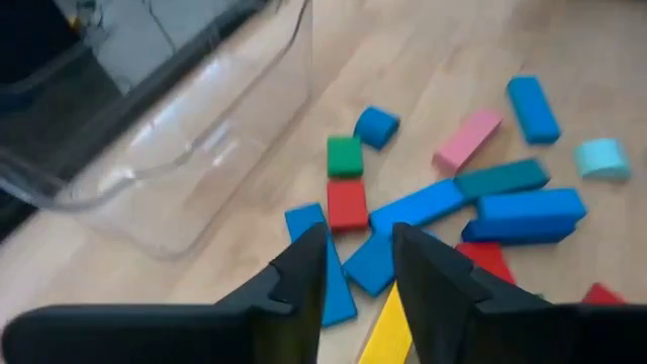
Lining the jaws up with the blue block at <538, 122> requires a translation of one hundred eighty millimetres right and nine millimetres up.
The distance from the fingertips to the pink block at <452, 156> is one hundred ninety-nine millimetres.
The distance from the fingertips to the green block at <345, 163> is one hundred sixty-six millimetres.
Only counting the approach direction, the red block at <347, 198> is forward of the fingertip plane by one hundred thirty-nine millimetres.
The axial distance from the jaws to the blue block at <538, 122> is one hundred ninety-eight millimetres.
